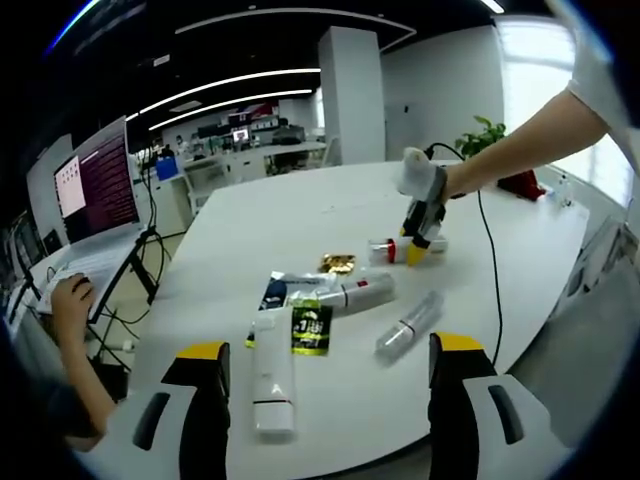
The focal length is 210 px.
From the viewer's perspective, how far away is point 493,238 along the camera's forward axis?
0.428m

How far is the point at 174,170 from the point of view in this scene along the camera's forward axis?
2.044 meters

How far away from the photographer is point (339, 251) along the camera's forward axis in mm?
448

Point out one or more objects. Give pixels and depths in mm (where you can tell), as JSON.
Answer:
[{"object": "white tube", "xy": [270, 385], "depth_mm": 187}, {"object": "laptop", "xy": [95, 190]}, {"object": "cable", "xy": [495, 280]}, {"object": "red label", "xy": [362, 284], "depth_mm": 310}, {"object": "clear bottle", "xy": [408, 325]}]

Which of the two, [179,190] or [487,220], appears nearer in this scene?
[487,220]

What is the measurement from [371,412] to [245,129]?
5.292 m

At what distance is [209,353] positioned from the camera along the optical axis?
80mm

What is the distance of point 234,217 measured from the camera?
26.09 inches

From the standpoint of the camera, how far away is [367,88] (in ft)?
7.845

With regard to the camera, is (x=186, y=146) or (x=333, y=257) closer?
(x=333, y=257)

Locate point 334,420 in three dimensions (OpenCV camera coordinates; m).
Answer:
(0.011, 0.195, 0.167)

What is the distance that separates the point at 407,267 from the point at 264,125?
5.098 m

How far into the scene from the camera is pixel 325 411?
0.583 ft

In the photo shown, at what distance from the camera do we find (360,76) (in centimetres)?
227.0

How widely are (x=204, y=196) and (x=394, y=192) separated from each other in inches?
68.54

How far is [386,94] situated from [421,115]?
38.59 inches

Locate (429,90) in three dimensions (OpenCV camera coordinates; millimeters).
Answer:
(1528, -2173, 2241)

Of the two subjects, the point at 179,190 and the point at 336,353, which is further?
the point at 179,190
